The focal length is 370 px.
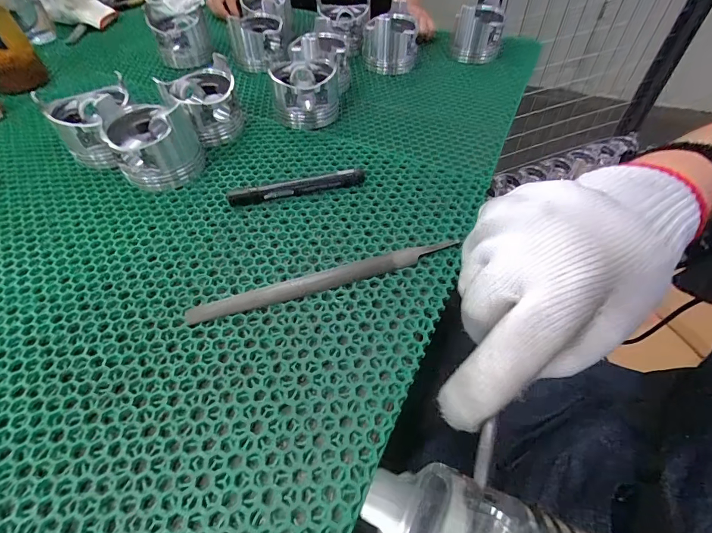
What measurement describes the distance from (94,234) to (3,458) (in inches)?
7.91

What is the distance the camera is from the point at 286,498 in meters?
0.225

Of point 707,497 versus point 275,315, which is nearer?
point 707,497

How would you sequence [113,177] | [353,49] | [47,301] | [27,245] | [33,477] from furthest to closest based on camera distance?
[353,49] > [113,177] > [27,245] > [47,301] > [33,477]

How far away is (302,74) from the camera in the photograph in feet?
1.602

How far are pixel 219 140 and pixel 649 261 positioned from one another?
0.451m

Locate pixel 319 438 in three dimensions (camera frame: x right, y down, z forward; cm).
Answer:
(-2.4, 11.4, 24.7)

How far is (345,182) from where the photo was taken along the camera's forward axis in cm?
39.5

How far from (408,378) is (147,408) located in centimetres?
18.4

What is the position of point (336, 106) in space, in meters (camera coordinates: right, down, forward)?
(-0.026, -0.212, 0.489)

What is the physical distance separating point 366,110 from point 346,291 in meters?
0.304

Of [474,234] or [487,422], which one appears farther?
[474,234]

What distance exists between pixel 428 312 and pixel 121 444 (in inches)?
9.35

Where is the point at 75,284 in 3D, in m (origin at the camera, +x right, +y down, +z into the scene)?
(-0.247, 0.015, 0.325)

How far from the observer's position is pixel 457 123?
49.2 cm

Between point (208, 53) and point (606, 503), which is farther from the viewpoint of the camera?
point (208, 53)

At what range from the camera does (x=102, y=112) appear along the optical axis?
14.62 inches

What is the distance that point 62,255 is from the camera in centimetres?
34.5

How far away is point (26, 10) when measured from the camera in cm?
59.1

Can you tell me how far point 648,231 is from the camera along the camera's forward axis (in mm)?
160

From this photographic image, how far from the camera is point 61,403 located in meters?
0.260

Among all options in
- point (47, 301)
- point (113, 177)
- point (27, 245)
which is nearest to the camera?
point (47, 301)

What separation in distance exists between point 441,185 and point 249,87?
345 mm
